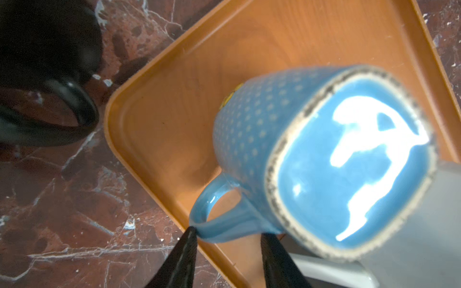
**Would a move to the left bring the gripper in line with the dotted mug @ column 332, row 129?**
No.

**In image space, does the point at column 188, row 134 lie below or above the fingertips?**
Above.

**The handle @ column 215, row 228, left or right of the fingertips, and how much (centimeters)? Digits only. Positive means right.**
-0.6

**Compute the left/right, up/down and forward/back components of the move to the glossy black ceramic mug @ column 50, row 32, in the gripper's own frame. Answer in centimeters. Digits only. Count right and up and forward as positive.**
(-10.1, 9.9, 4.9)

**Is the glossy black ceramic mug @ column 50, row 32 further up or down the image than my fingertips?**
Up.

